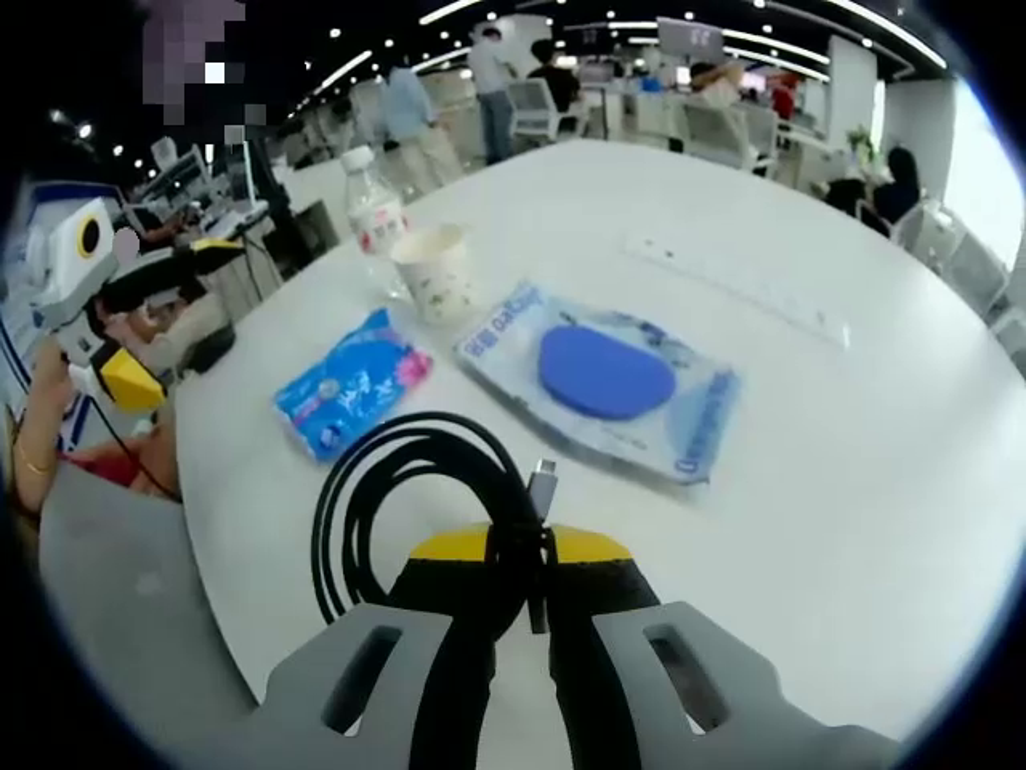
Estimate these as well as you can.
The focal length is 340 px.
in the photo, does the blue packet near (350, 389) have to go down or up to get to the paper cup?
up
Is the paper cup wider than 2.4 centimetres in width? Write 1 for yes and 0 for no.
1
